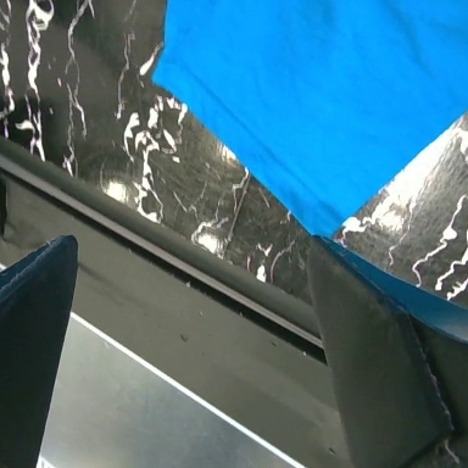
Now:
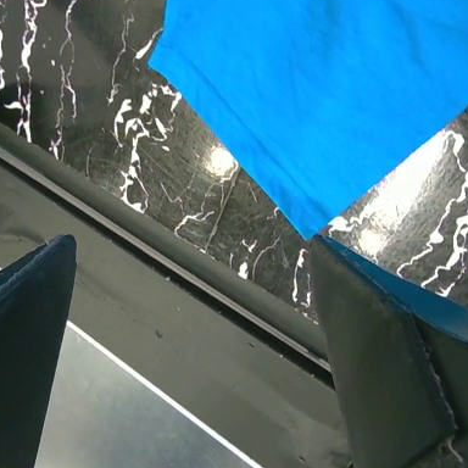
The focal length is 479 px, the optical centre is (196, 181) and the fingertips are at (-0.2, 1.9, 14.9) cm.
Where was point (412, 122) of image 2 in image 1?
[417, 124]
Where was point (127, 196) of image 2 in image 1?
[142, 207]
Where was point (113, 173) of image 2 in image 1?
[127, 186]
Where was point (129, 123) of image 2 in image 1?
[139, 137]
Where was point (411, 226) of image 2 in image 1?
[424, 223]
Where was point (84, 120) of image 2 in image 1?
[94, 136]
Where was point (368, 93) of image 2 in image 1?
[371, 96]
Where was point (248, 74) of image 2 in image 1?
[250, 84]
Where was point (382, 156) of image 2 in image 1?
[390, 158]
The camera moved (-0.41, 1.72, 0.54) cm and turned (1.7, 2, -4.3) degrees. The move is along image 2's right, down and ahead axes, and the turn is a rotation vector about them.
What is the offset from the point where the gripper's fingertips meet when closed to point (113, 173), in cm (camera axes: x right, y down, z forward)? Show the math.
In image 1: (127, 186)
Lens distortion: small
With the camera's turn undone = (127, 186) rotated by (-1.7, -2, 4.3) degrees = (109, 194)
Disparity in y = 194 - 173 = 21 px
Pixels from centre = 194 - 181 = 13 px
Depth = (focal length * move down - pixels from centre * move ahead) / disparity = (479 * 1.72 - 13 * 0.54) / 21 = (823.88 - 7.02) / 21 = 816.86 / 21 = 38.9 cm
Right of the camera = (x - centre x) * depth / focal length = (113 - 196) * 38.9 / 479 = -6.7 cm
Down from the camera = (y - centre y) * depth / focal length = (173 - 181) * 38.9 / 479 = -0.6 cm
Offset = (right, down, depth) - fingertips = (-6.7, -0.6, 38.9) - (-0.2, 1.9, 14.9) = (-6.5, -2.5, 24.0) cm
Between the fingers? no
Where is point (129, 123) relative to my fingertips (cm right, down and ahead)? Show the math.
In image 1: (139, 137)
Lens distortion: small
With the camera's turn undone = (139, 137) rotated by (-1.7, -2, 4.3) degrees = (125, 146)
Disparity in y = 146 - 123 = 23 px
Pixels from centre = 146 - 181 = -35 px
Depth = (focal length * move down - pixels from centre * move ahead) / disparity = (479 * 1.72 - (-35) * 0.54) / 23 = (823.88 - (-18.9)) / 23 = 842.78 / 23 = 36.6 cm
Right of the camera = (x - centre x) * depth / focal length = (129 - 196) * 36.6 / 479 = -5.1 cm
Down from the camera = (y - centre y) * depth / focal length = (123 - 181) * 36.6 / 479 = -4.4 cm
Offset = (right, down, depth) - fingertips = (-5.1, -4.4, 36.6) - (-0.2, 1.9, 14.9) = (-4.9, -6.3, 21.7) cm
Between the fingers? no
